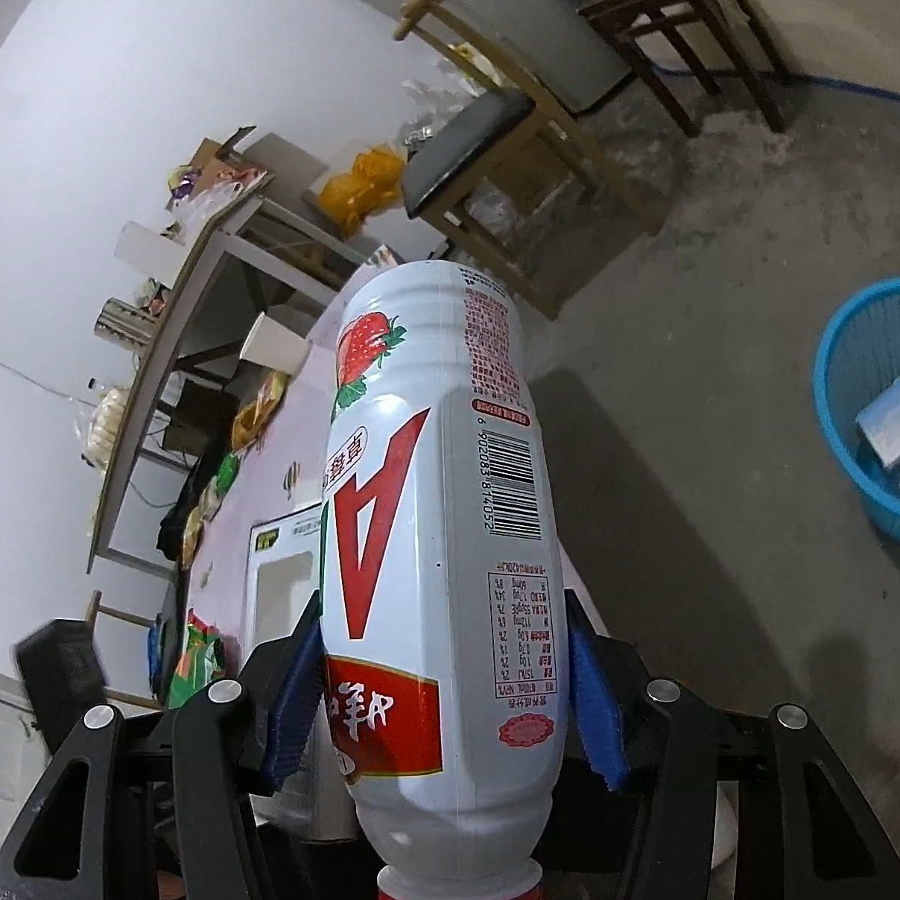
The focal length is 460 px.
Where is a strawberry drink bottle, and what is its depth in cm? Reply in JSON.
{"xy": [437, 559], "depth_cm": 9.3}
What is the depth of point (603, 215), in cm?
94.0
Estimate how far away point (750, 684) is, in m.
0.449
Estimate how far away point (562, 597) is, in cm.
10.2
